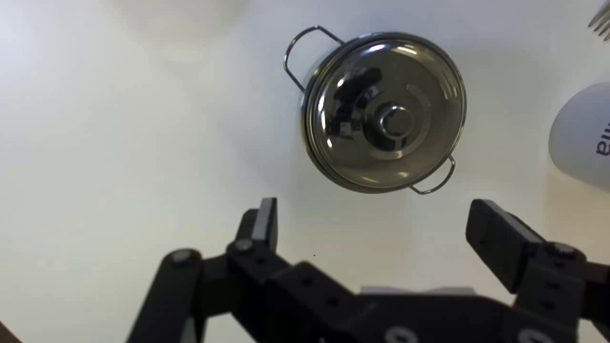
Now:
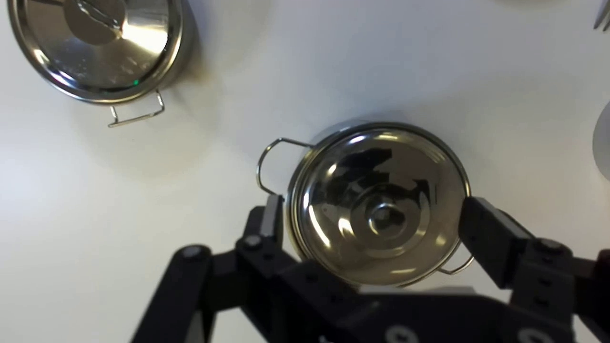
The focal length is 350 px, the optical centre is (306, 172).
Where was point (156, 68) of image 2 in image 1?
out of view
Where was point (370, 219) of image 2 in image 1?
[381, 119]
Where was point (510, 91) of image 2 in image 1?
[510, 61]
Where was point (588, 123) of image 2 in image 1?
[559, 108]
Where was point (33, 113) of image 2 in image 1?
out of view
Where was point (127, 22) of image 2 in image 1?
out of view
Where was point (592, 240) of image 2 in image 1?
[527, 208]
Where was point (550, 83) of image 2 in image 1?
[543, 64]
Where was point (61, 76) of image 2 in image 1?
out of view
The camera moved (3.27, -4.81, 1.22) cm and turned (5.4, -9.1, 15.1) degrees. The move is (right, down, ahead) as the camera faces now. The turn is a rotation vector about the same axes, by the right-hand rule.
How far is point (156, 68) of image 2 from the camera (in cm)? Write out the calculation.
Match in image 1: out of view, so can't triangulate
Depth ≈ 20.4 cm
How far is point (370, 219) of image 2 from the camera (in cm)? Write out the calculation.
Match in image 1: (381, 119)
Lens distortion: small
Without the rotation = (381, 119) rotated by (-5.4, 9.1, -15.1) degrees = (427, 125)
Shift in y = 125 − 219 = -94 px
Pixels from centre = 125 − 172 = -47 px
Depth = (focal length × move down − pixels from centre × move ahead) / shift = (350 × (-4.81) − (-47) × 1.22) / (-94) = (-1683.5 − (-57.34)) / (-94) = -1626.16 / (-94) = 17.3 cm
